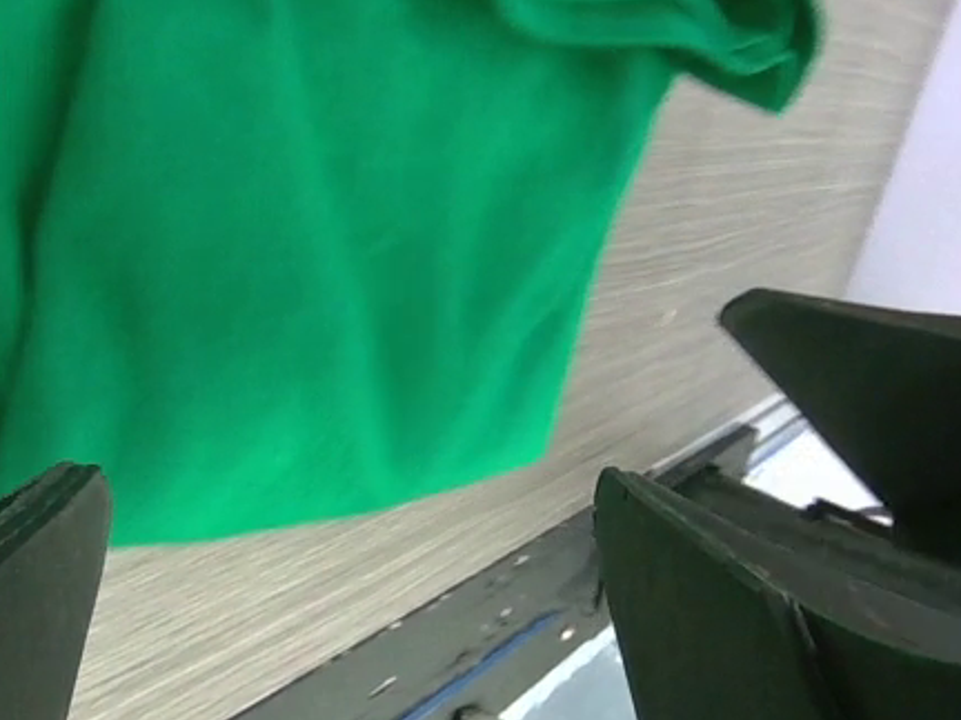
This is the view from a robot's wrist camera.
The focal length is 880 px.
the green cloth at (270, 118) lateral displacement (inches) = 0.6 left
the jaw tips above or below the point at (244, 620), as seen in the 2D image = above
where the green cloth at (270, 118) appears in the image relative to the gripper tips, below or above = above
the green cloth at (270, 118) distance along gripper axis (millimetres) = 59
